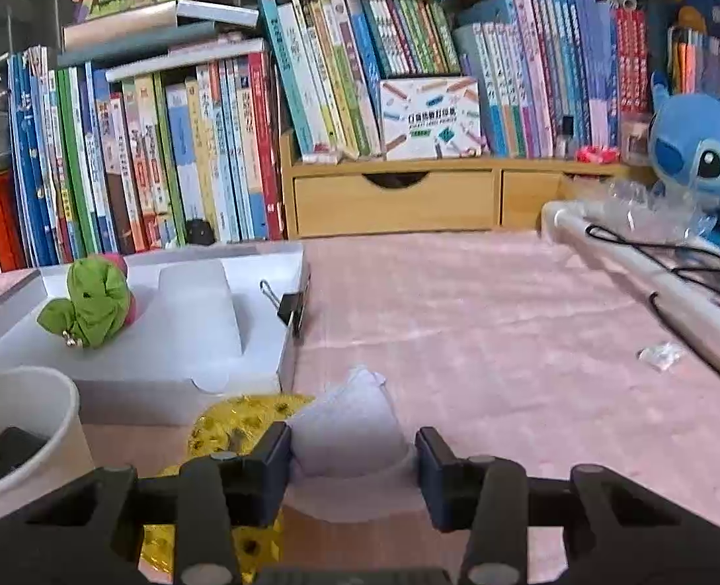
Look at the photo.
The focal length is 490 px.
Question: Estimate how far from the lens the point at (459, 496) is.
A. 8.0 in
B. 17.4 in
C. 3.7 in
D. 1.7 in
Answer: C.

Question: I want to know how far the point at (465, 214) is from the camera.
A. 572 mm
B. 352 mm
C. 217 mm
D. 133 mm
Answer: A.

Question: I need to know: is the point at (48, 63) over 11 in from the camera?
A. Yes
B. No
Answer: A.

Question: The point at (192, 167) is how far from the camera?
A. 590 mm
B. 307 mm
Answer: A.

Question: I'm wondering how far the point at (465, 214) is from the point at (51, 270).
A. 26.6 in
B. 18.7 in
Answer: B.

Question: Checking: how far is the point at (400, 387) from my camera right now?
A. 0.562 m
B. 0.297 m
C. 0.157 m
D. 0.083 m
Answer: B.

